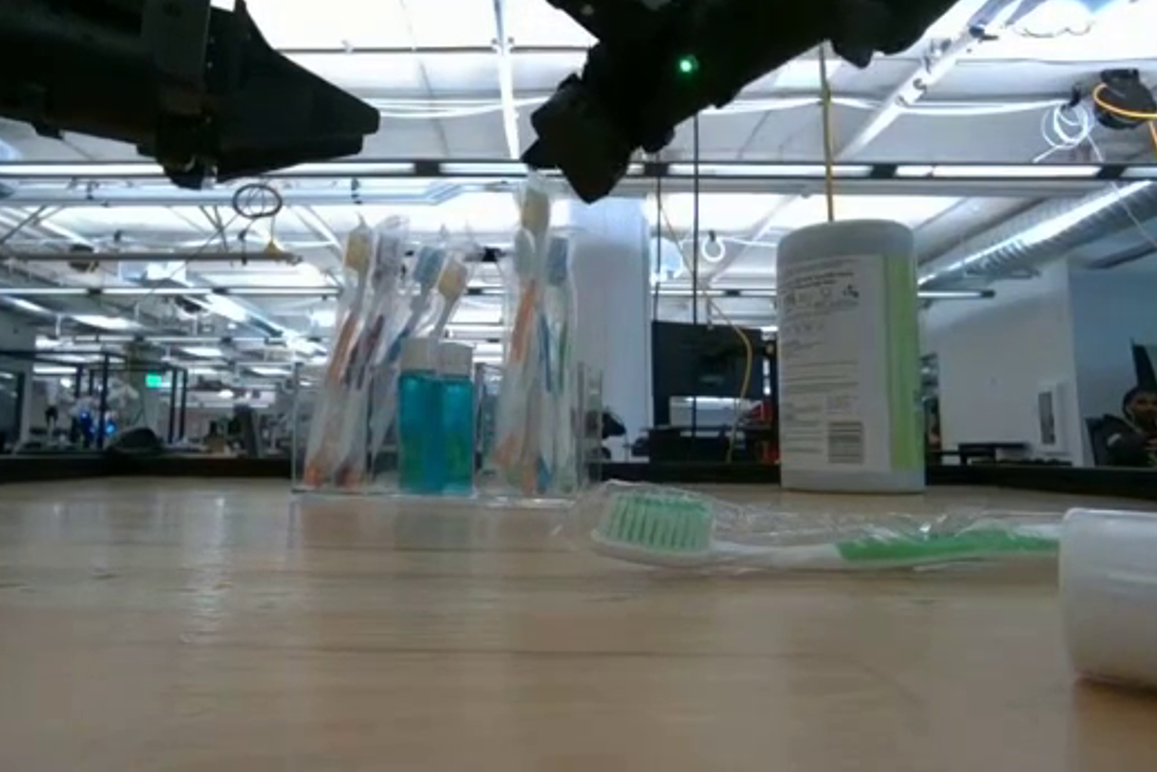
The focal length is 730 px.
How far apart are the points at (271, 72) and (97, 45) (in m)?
0.068
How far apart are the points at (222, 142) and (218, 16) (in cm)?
4.9
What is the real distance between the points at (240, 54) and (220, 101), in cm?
3.1
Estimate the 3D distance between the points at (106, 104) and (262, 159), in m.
0.079
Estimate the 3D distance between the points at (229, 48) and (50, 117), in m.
0.088
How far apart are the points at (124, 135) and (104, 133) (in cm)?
0.8
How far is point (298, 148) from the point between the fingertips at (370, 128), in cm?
4.1
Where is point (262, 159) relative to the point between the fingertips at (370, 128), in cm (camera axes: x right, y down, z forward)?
-5.6, 1.5, 0.4
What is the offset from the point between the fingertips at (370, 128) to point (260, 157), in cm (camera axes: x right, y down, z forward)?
-5.7, 1.4, 0.4
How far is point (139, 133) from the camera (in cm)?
31.7
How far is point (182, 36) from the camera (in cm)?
25.6
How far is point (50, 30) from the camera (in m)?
0.295
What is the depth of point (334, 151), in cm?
38.5
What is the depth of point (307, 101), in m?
0.329
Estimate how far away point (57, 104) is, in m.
0.306
